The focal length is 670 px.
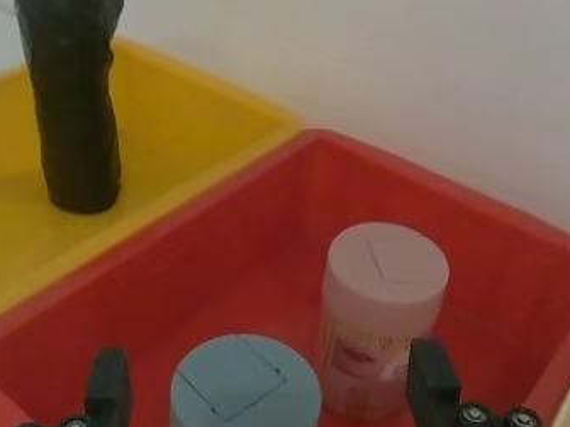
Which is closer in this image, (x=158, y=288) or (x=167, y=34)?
(x=158, y=288)

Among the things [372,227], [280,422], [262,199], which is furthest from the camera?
[262,199]

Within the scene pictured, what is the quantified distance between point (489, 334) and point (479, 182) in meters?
0.091

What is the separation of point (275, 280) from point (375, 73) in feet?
0.443

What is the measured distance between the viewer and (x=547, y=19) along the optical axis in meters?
0.324

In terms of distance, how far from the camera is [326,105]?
42.8cm

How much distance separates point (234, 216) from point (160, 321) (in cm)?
6.4

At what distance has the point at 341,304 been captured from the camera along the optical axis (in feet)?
0.880

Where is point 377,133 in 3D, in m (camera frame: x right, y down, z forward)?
(0.056, -0.049, 0.414)

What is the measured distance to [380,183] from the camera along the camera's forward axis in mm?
359

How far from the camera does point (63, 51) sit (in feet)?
1.112

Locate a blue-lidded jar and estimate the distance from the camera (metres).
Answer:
(243, 409), 0.208 metres

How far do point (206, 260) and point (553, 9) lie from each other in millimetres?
203

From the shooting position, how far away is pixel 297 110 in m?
0.444

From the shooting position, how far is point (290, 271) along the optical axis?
14.89 inches

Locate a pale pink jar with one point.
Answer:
[382, 307]

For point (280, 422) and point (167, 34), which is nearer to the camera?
point (280, 422)

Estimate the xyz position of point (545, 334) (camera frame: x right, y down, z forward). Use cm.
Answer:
(12.3, 5.8, 32.6)

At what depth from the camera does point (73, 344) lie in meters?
0.276
